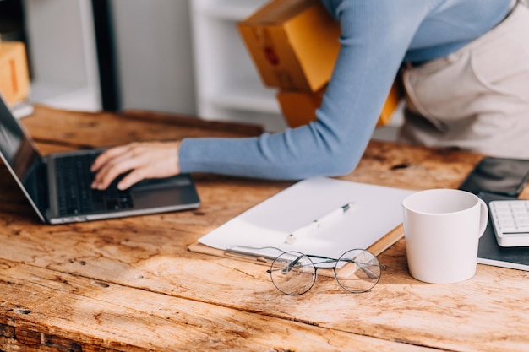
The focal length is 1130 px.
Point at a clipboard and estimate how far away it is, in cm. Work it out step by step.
Location: (307, 208)
Endpoints: (188, 246), (401, 208)
Apparent size = sqrt((401 - 188)^2 + (246 - 208)^2) = 216 px
Actual size: about 28.4 cm
Depth = focal length * actual size / apparent size = 1130 * 28.4 / 216 = 148.6 cm
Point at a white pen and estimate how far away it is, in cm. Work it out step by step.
Location: (319, 223)
Endpoints: (285, 241), (353, 203)
Apparent size = sqrt((353 - 285)^2 + (241 - 203)^2) = 78 px
Actual size: about 10.0 cm
Depth = focal length * actual size / apparent size = 1130 * 10.0 / 78 = 144.9 cm
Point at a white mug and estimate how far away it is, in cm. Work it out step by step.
Location: (443, 234)
Endpoints: (438, 283), (448, 189)
Apparent size = sqrt((448 - 438)^2 + (283 - 189)^2) = 95 px
Actual size: about 10.8 cm
Depth = focal length * actual size / apparent size = 1130 * 10.8 / 95 = 128.5 cm
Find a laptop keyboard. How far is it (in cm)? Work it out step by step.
Location: (83, 190)
Endpoints: (56, 170), (126, 208)
Apparent size = sqrt((126 - 56)^2 + (208 - 170)^2) = 80 px
Actual size: about 11.5 cm
Depth = focal length * actual size / apparent size = 1130 * 11.5 / 80 = 162.4 cm
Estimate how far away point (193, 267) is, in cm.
138.1
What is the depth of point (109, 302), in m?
1.307
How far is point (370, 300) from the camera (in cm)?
127.3
